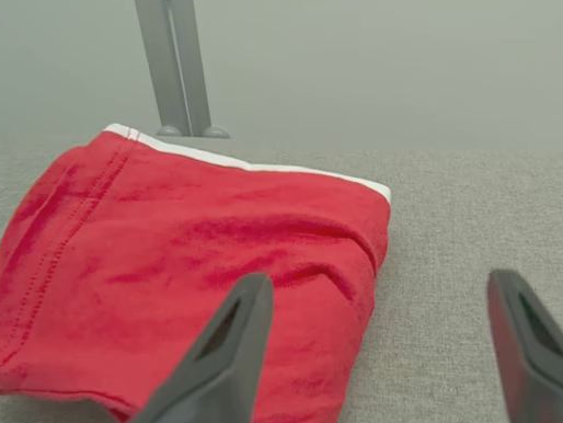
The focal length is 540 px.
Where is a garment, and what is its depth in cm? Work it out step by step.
Pixel: (152, 217)
Endpoints: (2, 239), (360, 341)
Apparent size = √((360 − 2)² + (341 − 239)²) = 372 px
Actual size ≈ 15.3 cm
Distance from the camera = focal length × actual size ÷ apparent size = 540 × 15.3 ÷ 372 = 22.2 cm
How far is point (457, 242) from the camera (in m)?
0.32
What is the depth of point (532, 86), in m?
0.73
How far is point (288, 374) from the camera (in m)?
0.19
